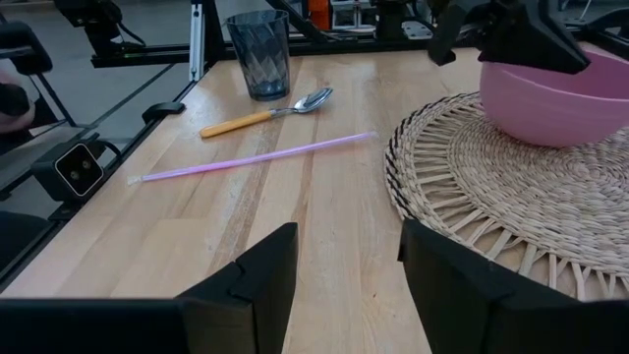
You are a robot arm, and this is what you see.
How far is the surface at (358, 89) from me, looking through this camera (m)?
0.499 meters

Straight-line distance, the surface at (518, 102) to the surface at (358, 89) (m)?
0.250 meters

Quick one: depth of the surface at (208, 88) (m)?
0.555 meters

camera to the surface at (333, 147) distance pls
(in m)
0.377 meters

How far is the surface at (518, 102) from where the picture was taken (m)?
0.292 meters

What is the distance between the camera and the surface at (65, 137) (m)?
2.209 meters

Report the depth value at the surface at (221, 150). (in m)
0.387 meters

